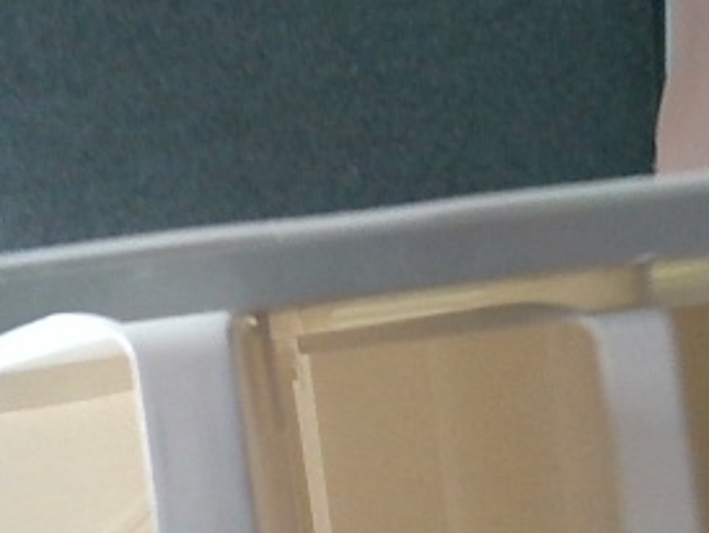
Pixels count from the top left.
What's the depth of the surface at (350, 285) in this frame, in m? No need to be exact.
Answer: 0.15 metres
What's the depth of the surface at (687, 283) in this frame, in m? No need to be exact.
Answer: 0.17 metres
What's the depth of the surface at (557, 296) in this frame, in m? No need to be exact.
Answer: 0.16 metres
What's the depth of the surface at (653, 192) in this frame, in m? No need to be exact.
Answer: 0.16 metres
